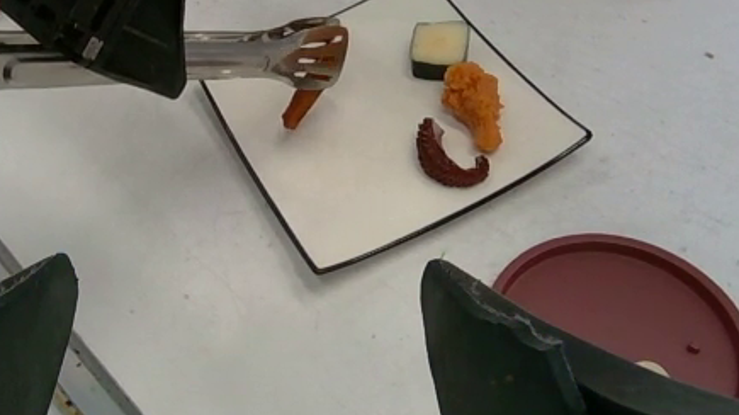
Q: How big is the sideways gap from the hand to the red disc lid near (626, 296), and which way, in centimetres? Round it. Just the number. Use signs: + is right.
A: 22
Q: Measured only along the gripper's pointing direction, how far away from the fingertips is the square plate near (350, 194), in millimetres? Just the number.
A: 214
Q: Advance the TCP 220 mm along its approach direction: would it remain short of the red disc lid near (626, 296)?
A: no
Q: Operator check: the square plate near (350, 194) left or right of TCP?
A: right
